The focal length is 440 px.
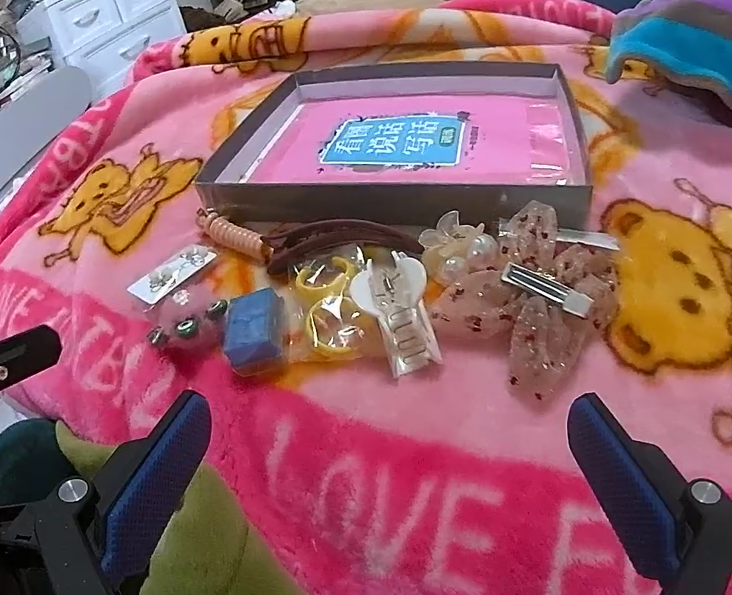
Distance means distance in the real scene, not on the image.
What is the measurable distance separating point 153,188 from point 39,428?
0.28 m

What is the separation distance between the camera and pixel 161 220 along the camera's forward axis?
0.38 metres

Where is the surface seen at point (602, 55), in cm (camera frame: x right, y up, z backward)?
(29.2, 30.0, -43.2)

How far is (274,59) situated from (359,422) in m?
0.58

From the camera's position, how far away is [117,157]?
1.653 feet

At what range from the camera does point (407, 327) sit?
220mm

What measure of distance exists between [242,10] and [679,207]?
6.636ft

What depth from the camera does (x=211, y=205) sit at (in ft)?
1.15

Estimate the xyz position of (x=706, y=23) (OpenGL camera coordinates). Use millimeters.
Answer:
(293, 235, -239)

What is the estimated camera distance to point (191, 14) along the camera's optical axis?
145.6cm

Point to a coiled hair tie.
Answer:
(235, 234)

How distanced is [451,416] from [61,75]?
4.797ft

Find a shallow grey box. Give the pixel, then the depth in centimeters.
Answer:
(394,198), 29.5 centimeters

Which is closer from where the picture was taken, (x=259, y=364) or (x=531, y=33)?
(x=259, y=364)

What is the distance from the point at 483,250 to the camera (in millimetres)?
256

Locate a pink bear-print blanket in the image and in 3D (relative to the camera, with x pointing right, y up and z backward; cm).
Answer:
(466, 493), at (4.4, -9.0, -18.3)

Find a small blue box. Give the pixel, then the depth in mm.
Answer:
(253, 335), 237 mm

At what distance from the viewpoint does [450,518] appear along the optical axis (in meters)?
0.18

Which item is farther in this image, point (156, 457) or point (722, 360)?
point (722, 360)

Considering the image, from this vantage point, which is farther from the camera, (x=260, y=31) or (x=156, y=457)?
(x=260, y=31)

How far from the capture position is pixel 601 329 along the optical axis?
0.22 meters
